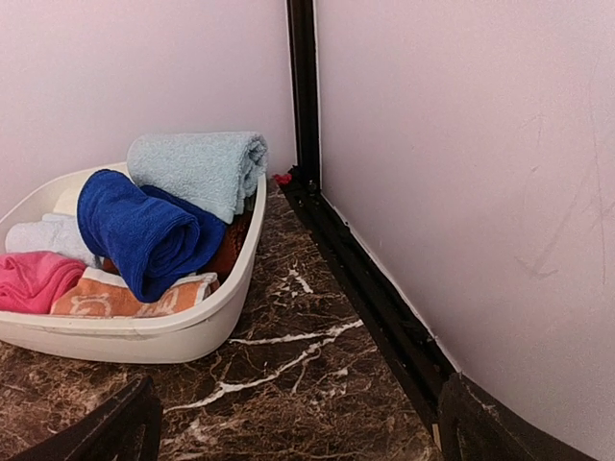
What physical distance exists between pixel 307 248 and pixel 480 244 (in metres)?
0.18

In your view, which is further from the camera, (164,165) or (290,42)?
(290,42)

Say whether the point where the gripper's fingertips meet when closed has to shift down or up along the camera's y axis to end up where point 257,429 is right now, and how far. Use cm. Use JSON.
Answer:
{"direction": "down", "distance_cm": 8.6}

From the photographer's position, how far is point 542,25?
0.12 m

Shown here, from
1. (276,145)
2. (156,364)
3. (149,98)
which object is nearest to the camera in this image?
(156,364)

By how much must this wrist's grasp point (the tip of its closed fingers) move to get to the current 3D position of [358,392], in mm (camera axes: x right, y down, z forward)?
(44, 66, 126)

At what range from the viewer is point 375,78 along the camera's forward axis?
0.31 meters

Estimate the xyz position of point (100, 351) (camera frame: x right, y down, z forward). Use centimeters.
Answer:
(-15.4, 9.3, 21.2)

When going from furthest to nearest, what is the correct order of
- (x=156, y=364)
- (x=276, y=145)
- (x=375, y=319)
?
(x=276, y=145) → (x=375, y=319) → (x=156, y=364)

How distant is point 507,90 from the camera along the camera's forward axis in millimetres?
166

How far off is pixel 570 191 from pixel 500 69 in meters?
0.09

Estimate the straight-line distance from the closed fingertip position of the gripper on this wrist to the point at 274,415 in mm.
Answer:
140

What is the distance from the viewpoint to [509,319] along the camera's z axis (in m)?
0.20

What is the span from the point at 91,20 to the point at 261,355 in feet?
1.51

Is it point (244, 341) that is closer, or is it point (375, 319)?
point (244, 341)

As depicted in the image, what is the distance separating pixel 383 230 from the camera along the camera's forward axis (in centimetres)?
37.1

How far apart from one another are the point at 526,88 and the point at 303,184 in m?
0.41

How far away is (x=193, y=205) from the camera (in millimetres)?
291

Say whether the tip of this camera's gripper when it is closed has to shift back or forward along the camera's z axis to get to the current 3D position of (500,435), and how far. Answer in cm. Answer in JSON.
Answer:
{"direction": "back", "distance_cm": 3.5}

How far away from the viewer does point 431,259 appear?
292 millimetres

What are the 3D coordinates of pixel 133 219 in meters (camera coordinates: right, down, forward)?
(-0.124, -0.009, 0.226)

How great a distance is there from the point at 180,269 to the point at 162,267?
0.058 feet

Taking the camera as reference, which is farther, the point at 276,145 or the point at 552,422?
the point at 276,145

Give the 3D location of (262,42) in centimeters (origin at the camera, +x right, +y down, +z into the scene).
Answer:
(-5.2, -27.0, 41.8)

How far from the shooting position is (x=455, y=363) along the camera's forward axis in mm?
271

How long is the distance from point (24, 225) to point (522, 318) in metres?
0.52

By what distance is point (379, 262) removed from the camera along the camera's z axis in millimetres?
393
